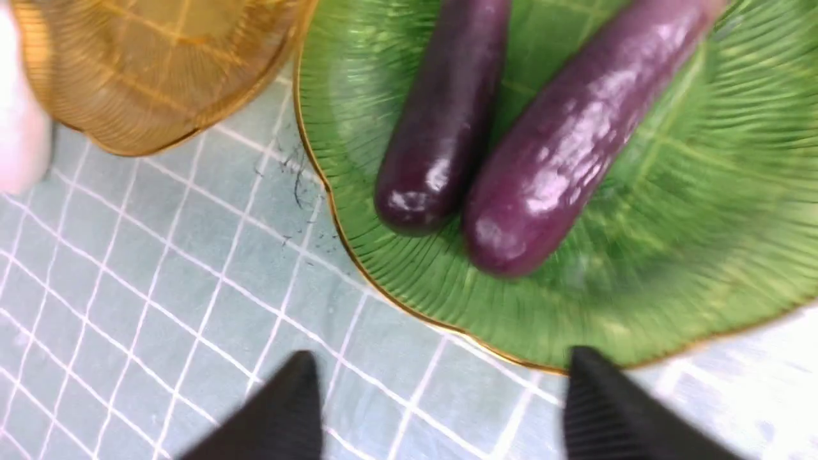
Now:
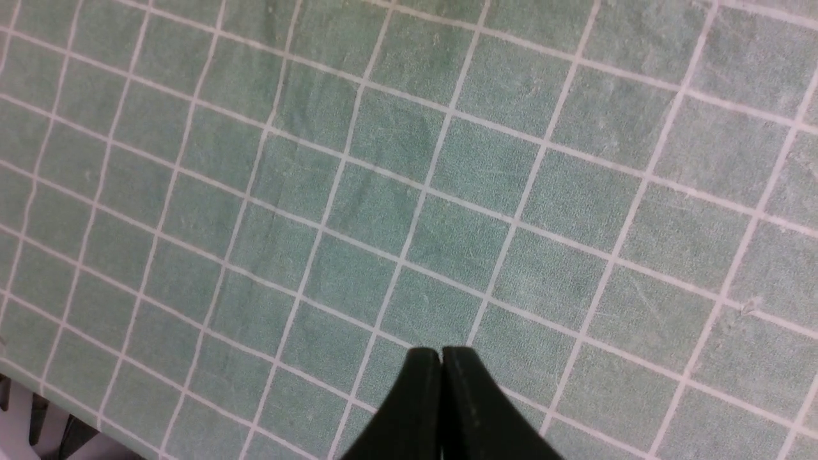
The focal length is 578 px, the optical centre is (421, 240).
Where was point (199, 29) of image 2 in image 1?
[263, 306]
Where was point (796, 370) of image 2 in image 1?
out of view
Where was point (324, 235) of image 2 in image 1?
out of view
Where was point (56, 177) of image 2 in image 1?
[125, 411]
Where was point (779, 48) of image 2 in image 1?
out of view
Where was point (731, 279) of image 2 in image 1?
out of view
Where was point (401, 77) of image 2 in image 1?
[450, 407]
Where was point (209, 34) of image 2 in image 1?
[271, 314]
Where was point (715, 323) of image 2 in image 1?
out of view
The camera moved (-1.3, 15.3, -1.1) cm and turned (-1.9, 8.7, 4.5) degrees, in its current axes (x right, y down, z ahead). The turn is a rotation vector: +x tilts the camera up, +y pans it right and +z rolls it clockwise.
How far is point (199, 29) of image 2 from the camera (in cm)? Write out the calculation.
Match in image 1: (263, 306)
Lens distortion: small
Corrected for the turn = (263, 306) rotated by (1.9, -8.7, -4.5) degrees = (170, 306)
Shift in y = 306 - 29 = 277 px
Pixels from centre = 306 - 240 = 66 px
Depth = (focal length · move down - pixels from centre · move ahead) / shift = (578 · 15.3 - 66 · (-1.1)) / 277 = (8843.4 - (-72.6)) / 277 = 8916 / 277 = 32.2 cm
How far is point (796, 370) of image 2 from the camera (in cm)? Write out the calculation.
Match in image 1: out of view, so can't triangulate
Estimated depth ≈ 25.1 cm
